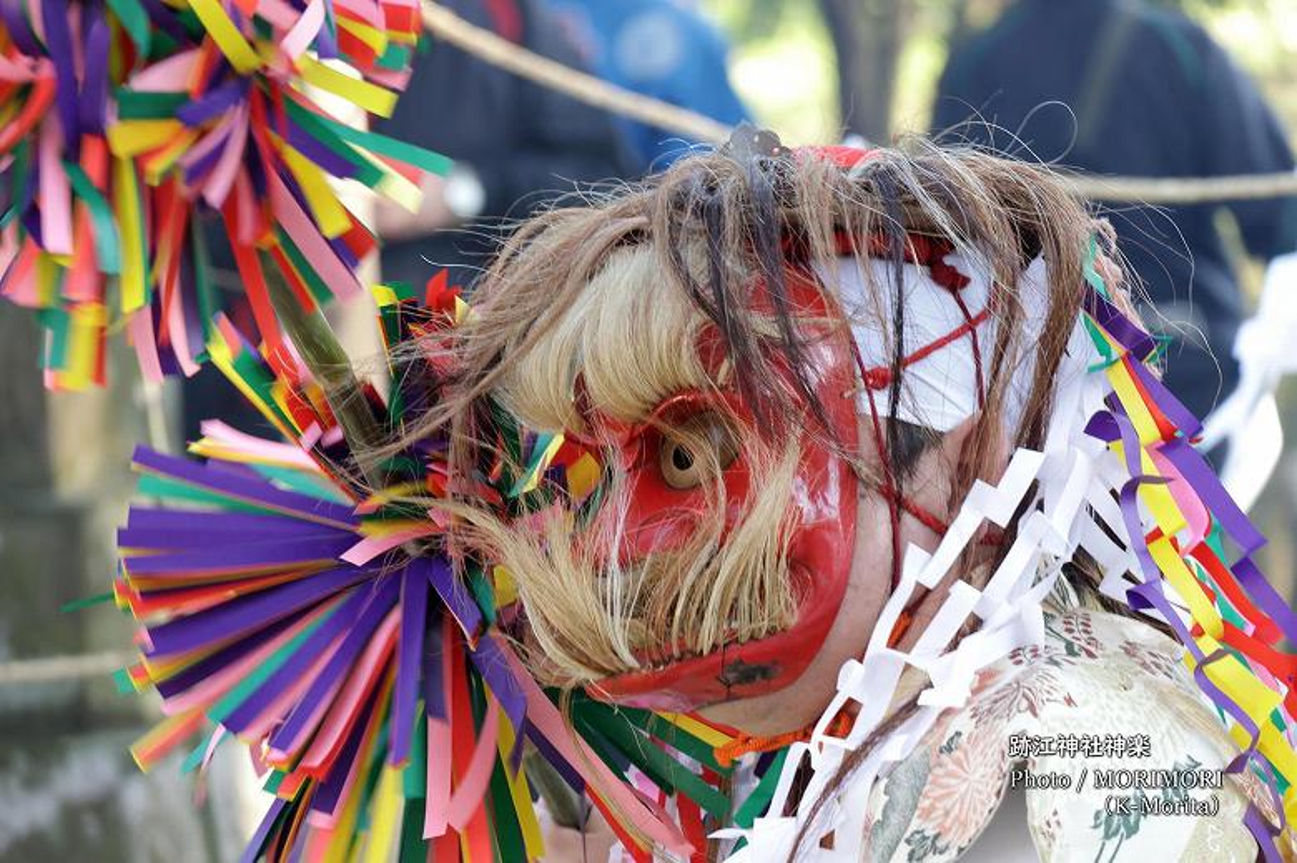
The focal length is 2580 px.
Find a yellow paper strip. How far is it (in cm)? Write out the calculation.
Position in the image: (128, 235)
Endpoints: (123, 158), (133, 310)
Span in the image = √((133 - 123)² + (310 - 158)²) = 152 px
Physical span ≈ 7.8 cm
Depth = focal length · physical span / span in the image = 2580 · 7.8 / 152 = 132.4 cm
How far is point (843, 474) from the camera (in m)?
1.226
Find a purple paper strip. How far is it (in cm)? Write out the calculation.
Position in the image: (240, 557)
Endpoints: (127, 569), (355, 544)
Span in the image = √((355 - 127)² + (569 - 544)²) = 229 px
Physical span ≈ 11.7 cm
Depth = focal length · physical span / span in the image = 2580 · 11.7 / 229 = 131.8 cm
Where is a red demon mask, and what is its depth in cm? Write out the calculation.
Position in the image: (805, 541)
Endpoints: (695, 707), (812, 278)
Span in the image = √((812 - 695)² + (707 - 278)²) = 445 px
Physical span ≈ 21.2 cm
Depth = focal length · physical span / span in the image = 2580 · 21.2 / 445 = 122.9 cm
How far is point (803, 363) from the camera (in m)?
1.225
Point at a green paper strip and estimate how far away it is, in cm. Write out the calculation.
Position in the image: (381, 143)
Endpoints: (288, 110), (449, 168)
Span in the image = √((449 - 288)² + (168 - 110)²) = 171 px
Physical span ≈ 9.3 cm
Depth = focal length · physical span / span in the image = 2580 · 9.3 / 171 = 140.3 cm
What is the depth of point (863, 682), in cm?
121.4
